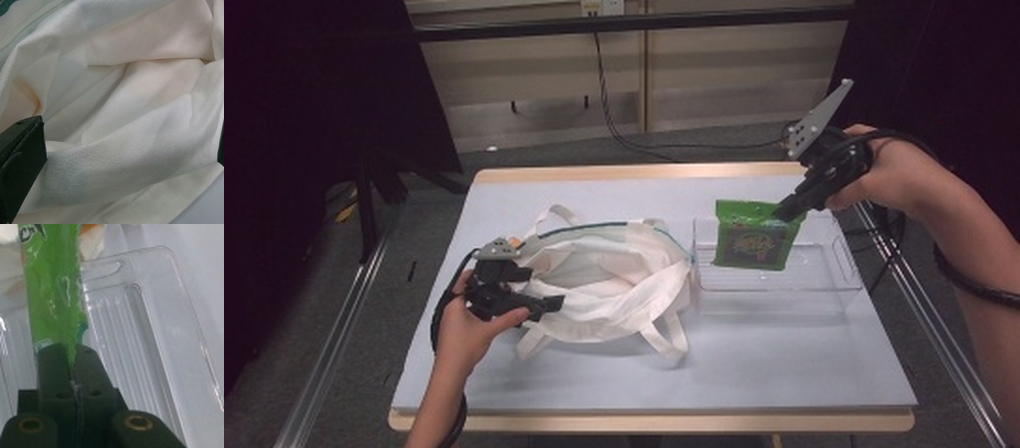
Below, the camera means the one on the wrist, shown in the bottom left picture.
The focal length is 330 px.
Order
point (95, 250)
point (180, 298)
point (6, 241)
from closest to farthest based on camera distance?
1. point (6, 241)
2. point (95, 250)
3. point (180, 298)

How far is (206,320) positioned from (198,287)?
36 millimetres

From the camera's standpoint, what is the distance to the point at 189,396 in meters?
0.346

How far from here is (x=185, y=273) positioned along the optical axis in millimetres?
373

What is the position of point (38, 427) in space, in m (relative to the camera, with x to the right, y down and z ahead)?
(-0.016, 0.021, 0.072)

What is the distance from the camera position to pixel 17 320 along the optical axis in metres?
0.321

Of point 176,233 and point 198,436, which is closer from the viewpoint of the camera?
point 198,436

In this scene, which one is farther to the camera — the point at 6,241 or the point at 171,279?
the point at 171,279

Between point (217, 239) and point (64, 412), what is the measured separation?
35.0cm

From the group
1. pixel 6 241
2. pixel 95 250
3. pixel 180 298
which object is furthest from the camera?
pixel 180 298

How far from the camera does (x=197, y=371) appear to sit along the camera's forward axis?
35.3cm

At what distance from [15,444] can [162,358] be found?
0.292 m

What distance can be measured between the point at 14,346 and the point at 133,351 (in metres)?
0.118

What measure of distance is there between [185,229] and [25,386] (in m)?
0.237

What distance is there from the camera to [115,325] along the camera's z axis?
0.344 m

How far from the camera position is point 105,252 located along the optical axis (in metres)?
0.358

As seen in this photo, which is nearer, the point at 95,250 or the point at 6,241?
the point at 6,241

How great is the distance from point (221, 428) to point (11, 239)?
262 mm

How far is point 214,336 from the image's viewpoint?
36.5 centimetres

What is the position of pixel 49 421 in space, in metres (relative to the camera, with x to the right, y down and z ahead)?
(-0.014, 0.019, 0.073)

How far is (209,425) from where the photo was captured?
34.4 cm

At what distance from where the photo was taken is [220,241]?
15.34 inches

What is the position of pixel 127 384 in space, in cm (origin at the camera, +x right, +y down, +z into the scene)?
(1.3, 4.8, 33.4)
